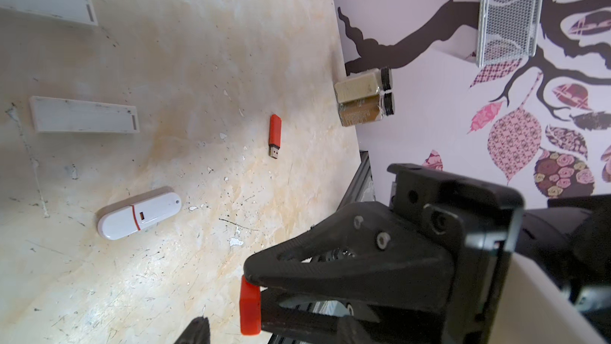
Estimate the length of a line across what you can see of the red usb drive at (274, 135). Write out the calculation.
Real size ~ 5.4 cm
Edges: (273, 157), (276, 115)
Size in pixels = sqrt((276 - 273)**2 + (157 - 115)**2) = 42 px
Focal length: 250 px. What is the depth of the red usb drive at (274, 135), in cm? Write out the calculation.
Distance = focal length * real size / size in pixels = 250 * 5.4 / 42 = 32.1 cm
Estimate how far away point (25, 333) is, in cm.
13.2
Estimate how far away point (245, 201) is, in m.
0.284
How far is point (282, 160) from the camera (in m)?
0.351
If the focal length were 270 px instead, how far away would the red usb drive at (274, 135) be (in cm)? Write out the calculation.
Distance = focal length * real size / size in pixels = 270 * 5.4 / 42 = 34.7 cm
